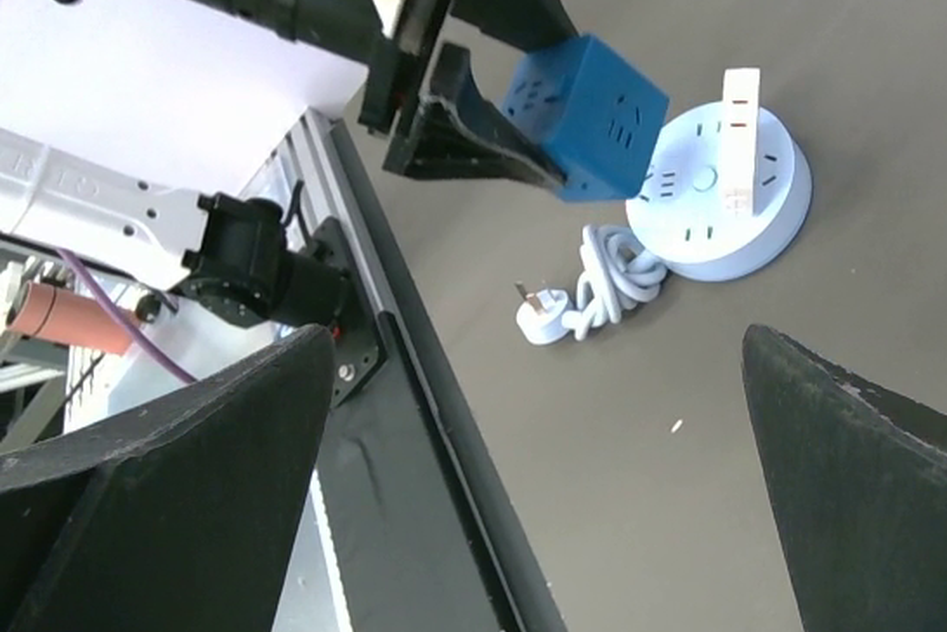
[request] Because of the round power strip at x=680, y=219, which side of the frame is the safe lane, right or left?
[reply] left
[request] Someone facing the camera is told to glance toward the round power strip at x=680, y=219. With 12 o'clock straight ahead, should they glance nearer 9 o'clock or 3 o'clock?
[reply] 9 o'clock
